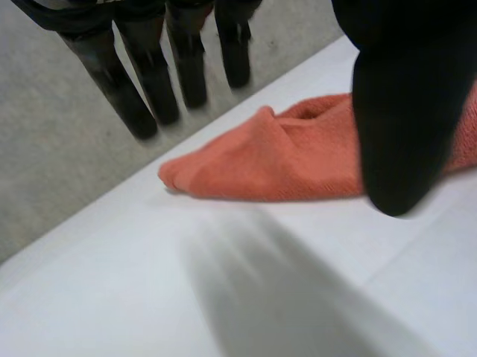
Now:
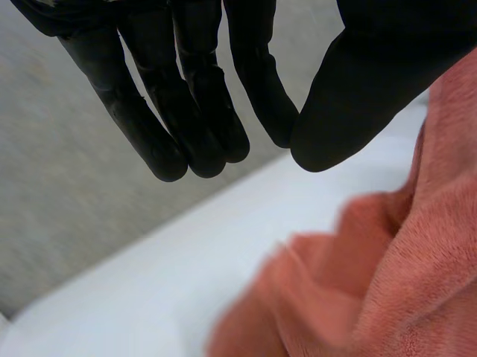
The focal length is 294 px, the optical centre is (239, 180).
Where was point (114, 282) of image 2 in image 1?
[88, 229]
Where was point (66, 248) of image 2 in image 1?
[35, 198]
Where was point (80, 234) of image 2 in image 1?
[48, 183]
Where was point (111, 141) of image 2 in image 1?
[67, 74]
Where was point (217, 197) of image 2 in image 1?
[197, 134]
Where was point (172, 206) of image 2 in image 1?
[148, 147]
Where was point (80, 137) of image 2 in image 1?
[28, 69]
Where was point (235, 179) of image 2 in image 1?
[216, 114]
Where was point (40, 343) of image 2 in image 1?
[11, 294]
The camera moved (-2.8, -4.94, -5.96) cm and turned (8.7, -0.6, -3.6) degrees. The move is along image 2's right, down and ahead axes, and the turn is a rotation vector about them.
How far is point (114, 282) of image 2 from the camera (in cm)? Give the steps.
Match in image 1: (88, 229)
Lens distortion: small
Corrected for the turn = (88, 229) rotated by (-8.7, 0.6, 3.6) degrees = (82, 266)
Parallax in x = 82 - 114 = -32 px
Pixels from centre = 82 - 239 = -157 px
Depth = (focal length * move right - pixels from centre * move ahead) / parallax = (294 * (-2.8) - (-157) * (-5.96)) / (-32) = (-823.2 - 935.72) / (-32) = -1758.92 / (-32) = 55.0 cm
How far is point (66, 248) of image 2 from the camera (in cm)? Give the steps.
Match in image 1: (35, 198)
Lens distortion: small
Corrected for the turn = (35, 198) rotated by (-8.7, 0.6, 3.6) degrees = (34, 230)
Parallax in x = 34 - 66 = -32 px
Pixels from centre = 34 - 239 = -205 px
Depth = (focal length * move right - pixels from centre * move ahead) / parallax = (294 * (-2.8) - (-205) * (-5.96)) / (-32) = (-823.2 - 1221.8) / (-32) = -2045 / (-32) = 63.9 cm
